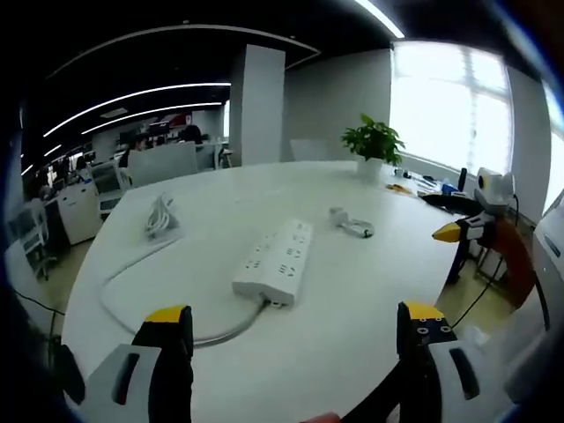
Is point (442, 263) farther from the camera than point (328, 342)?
yes
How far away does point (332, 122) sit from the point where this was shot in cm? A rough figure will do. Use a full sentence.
In this image, the depth of point (332, 122) is roughly 260 cm.
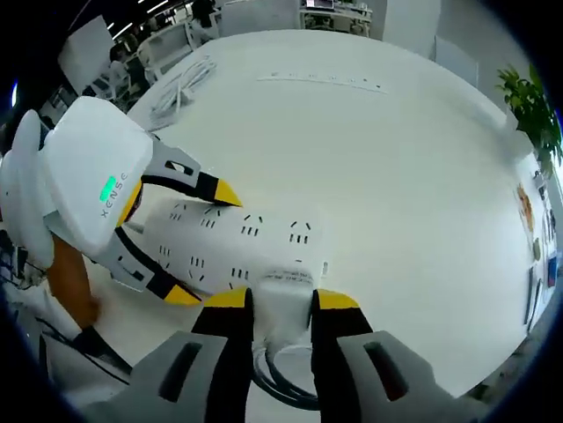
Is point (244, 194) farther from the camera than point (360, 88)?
no
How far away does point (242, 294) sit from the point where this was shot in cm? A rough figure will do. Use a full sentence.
In this image, the depth of point (242, 294) is roughly 9 cm.
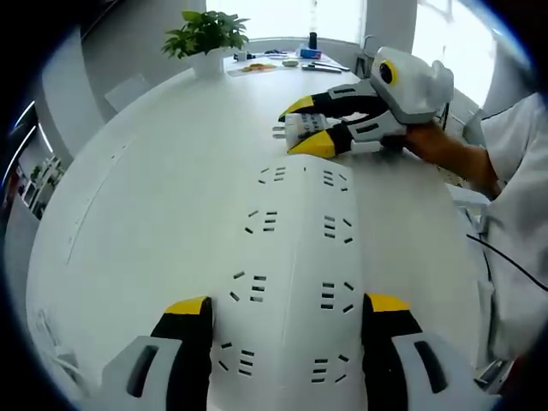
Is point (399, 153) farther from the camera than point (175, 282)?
yes
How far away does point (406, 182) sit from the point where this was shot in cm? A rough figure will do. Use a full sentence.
In this image, the depth of point (406, 182) is roughly 18 cm.
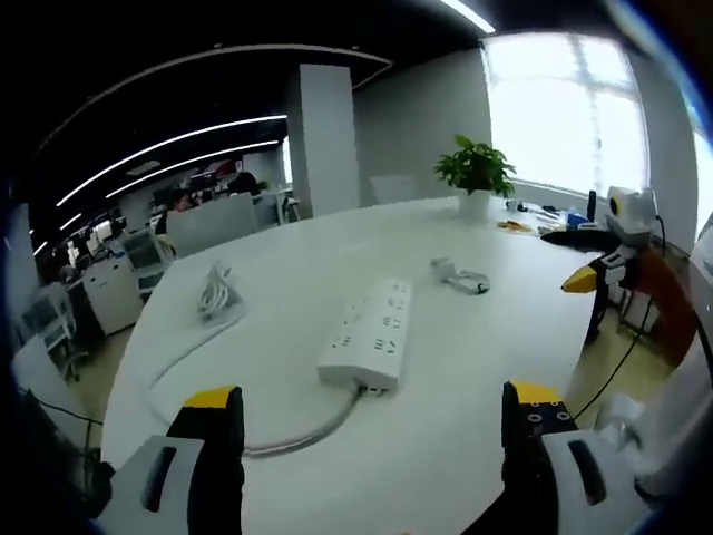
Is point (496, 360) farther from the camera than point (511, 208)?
no
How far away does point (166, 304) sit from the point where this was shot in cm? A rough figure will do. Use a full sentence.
In this image, the depth of point (166, 304) is roughly 44 cm.
